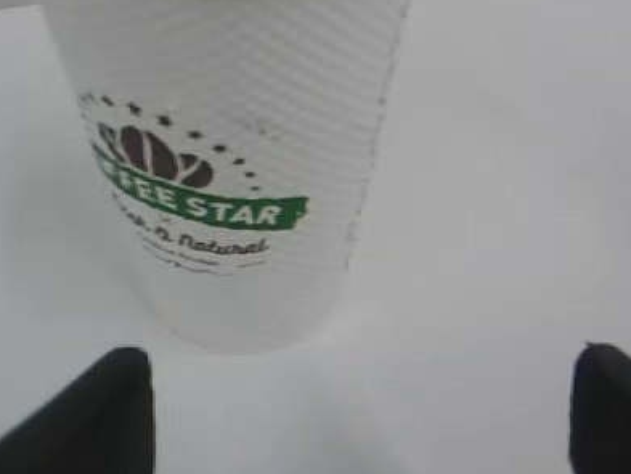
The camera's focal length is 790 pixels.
Q1. In this picture, how far from the camera is the paper cup at (219, 93)?
A1. Approx. 13.7cm.

Q2. Depth-wise, how much farther is the spot at (543, 331) than the spot at (130, 357)?
A2. Approx. 10.2cm.

Q3. Depth-wise, how much farther is the spot at (514, 211) than the spot at (206, 155)?
A3. Approx. 10.3cm.

Q4. Does the camera see the spot at (156, 392) at a greater distance than the spot at (628, 0)? Answer yes or no.
A4. No.

Q5. Tell me how far into the scene the spot at (419, 177) sits, measured from the camera.
A5. Approx. 26.3cm.

Q6. Please estimate how far the paper cup at (219, 93) lies from the spot at (514, 211).
A6. Approx. 14.2cm.

